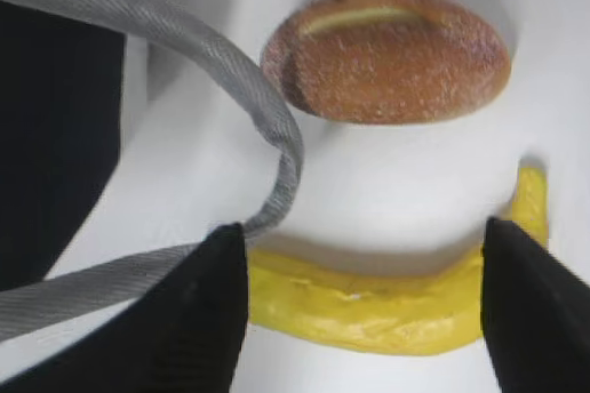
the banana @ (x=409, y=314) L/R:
right
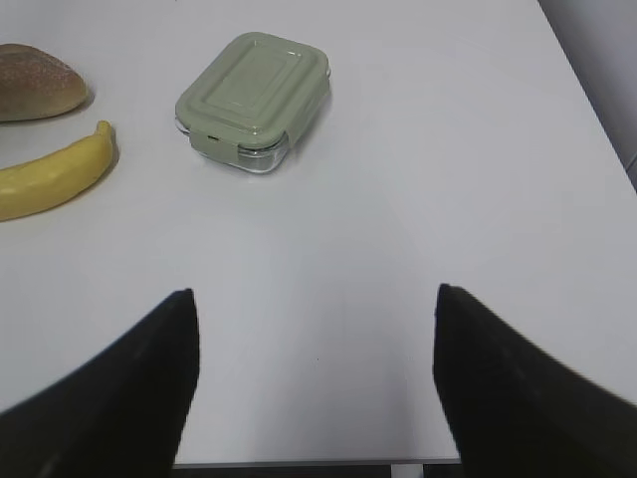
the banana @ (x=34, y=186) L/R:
left
